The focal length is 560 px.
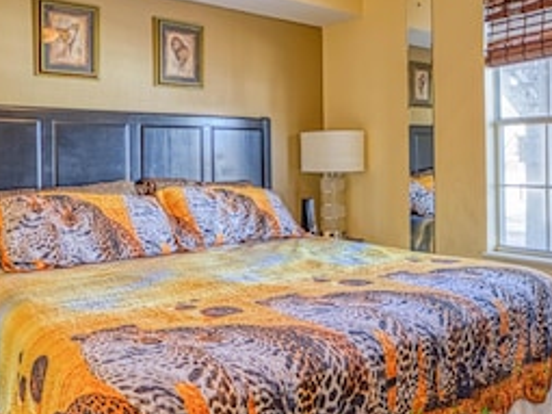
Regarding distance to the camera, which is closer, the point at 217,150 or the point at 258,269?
the point at 258,269

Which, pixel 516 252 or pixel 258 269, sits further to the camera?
pixel 516 252

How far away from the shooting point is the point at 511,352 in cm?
215

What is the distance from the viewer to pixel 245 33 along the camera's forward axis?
13.3 ft

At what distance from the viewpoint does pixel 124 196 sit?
3064mm

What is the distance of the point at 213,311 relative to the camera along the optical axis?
76.9 inches

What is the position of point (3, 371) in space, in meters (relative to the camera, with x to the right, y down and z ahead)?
(-0.90, 0.54, 1.93)

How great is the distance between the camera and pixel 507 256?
3457mm

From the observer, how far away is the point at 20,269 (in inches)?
101

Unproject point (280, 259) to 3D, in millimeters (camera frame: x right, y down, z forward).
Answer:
(23, 245, 2813)

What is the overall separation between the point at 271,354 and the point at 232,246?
5.38ft

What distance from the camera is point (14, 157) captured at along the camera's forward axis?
3.08 meters

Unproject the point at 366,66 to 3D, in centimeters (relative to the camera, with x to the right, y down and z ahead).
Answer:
(69, -108, 419)

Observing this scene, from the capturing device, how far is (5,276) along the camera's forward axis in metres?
2.51

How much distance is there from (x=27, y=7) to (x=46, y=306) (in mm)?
1948

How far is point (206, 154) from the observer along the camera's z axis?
3.84 metres

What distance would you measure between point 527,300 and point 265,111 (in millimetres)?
2499

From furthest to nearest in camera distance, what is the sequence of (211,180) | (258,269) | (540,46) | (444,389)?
(211,180) > (540,46) > (258,269) > (444,389)

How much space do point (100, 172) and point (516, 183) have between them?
2540mm

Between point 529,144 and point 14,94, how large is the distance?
9.88ft

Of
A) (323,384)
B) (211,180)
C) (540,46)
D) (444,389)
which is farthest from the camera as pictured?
(211,180)

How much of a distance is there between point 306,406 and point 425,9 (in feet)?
9.88
